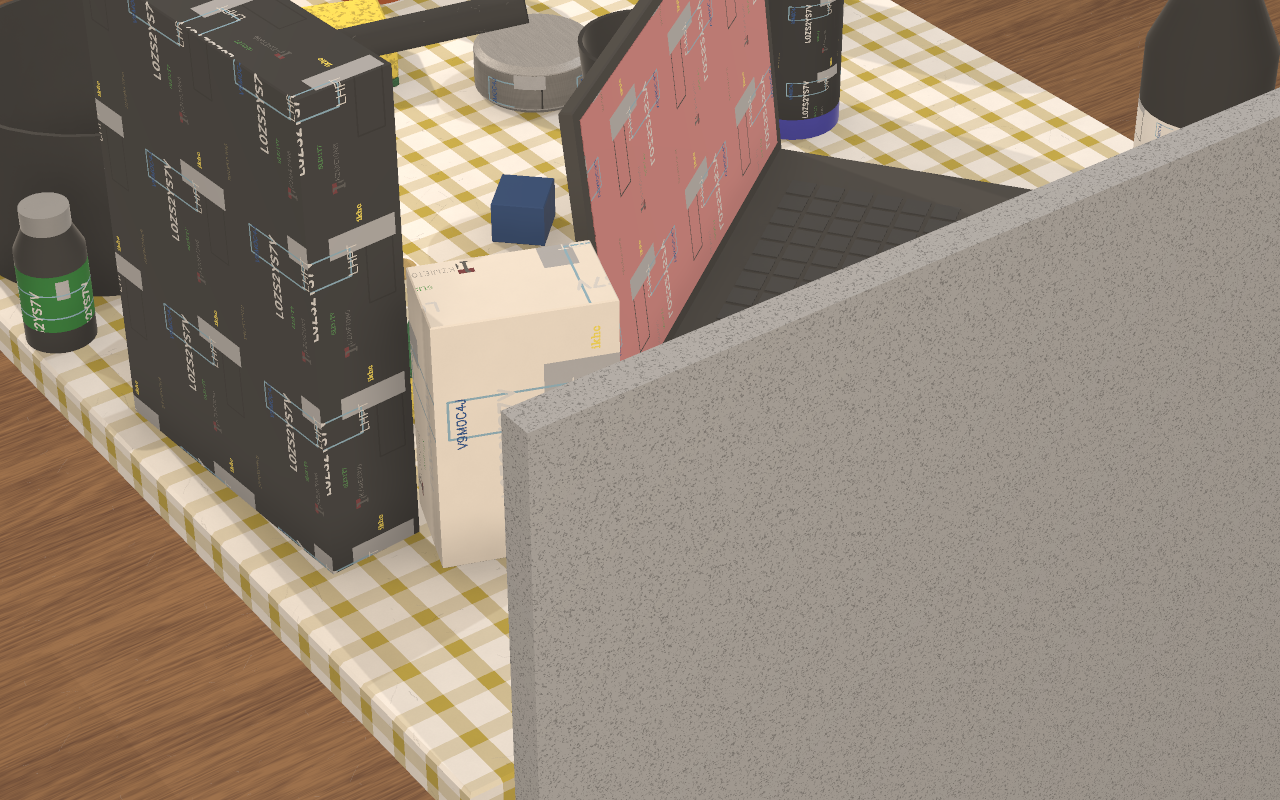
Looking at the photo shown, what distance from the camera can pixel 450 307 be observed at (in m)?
1.470

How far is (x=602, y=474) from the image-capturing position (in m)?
1.230

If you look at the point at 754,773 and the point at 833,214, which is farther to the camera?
the point at 833,214

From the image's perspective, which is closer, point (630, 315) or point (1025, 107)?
point (630, 315)

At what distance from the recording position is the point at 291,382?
58.70 inches

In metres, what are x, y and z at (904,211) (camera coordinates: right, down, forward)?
(0.168, -0.120, 1.818)

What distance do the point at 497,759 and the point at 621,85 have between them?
1.273 ft

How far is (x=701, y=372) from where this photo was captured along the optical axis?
48.70 inches

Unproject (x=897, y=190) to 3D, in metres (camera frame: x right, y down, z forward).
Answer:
(0.166, -0.135, 1.841)

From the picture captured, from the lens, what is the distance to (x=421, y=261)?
1.796 metres

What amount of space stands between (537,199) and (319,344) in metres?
0.372

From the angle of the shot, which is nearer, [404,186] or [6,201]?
[6,201]

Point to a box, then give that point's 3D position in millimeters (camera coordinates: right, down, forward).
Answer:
(263, 258), at (-192, -72, 1461)

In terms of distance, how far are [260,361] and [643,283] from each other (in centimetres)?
24.6

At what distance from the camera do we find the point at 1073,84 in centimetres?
344.5

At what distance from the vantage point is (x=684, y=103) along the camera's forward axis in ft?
5.521

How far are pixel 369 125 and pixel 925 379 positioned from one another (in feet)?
0.999

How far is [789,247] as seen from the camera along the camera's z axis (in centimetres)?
178.4
